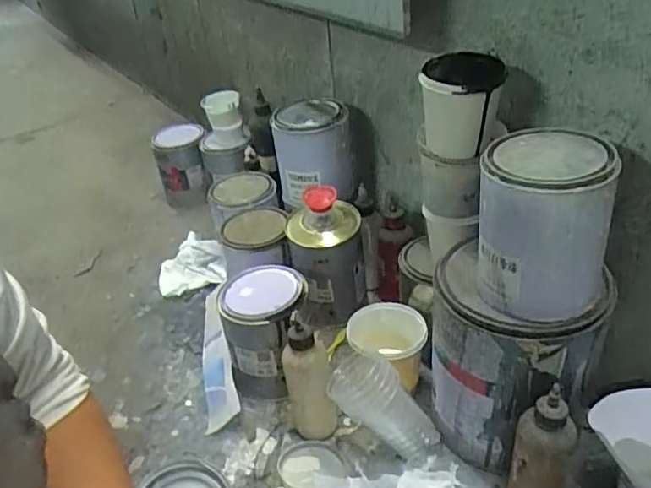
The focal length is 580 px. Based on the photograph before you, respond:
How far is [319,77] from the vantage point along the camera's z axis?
0.91 meters

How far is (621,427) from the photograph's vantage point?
0.54 metres

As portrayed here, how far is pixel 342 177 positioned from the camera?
2.563ft

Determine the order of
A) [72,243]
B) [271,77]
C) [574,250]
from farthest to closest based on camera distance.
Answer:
[72,243], [271,77], [574,250]

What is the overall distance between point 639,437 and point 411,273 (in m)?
0.29

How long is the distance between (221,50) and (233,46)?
59mm

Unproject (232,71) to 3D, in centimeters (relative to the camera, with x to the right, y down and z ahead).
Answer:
(-18.3, -33.8, 113.8)

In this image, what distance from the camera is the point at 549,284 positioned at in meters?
0.49

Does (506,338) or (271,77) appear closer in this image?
(506,338)

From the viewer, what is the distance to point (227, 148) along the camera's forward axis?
40.14 inches

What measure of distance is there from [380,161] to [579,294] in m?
0.42

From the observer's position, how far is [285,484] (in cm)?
60.4

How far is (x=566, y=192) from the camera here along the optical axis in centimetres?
43.8

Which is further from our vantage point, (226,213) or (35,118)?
(35,118)

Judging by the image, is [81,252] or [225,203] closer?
[225,203]

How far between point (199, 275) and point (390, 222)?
33.2 cm

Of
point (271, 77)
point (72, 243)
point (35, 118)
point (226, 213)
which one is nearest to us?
point (226, 213)

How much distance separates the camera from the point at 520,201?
0.46 metres

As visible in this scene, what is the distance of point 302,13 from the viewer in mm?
831

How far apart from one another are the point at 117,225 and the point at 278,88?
1.390ft

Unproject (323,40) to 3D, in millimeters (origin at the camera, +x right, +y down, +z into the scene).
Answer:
(-3, -291, 833)

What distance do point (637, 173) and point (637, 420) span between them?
0.752ft

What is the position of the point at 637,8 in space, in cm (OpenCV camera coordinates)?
(23.7, -17.9, 44.2)
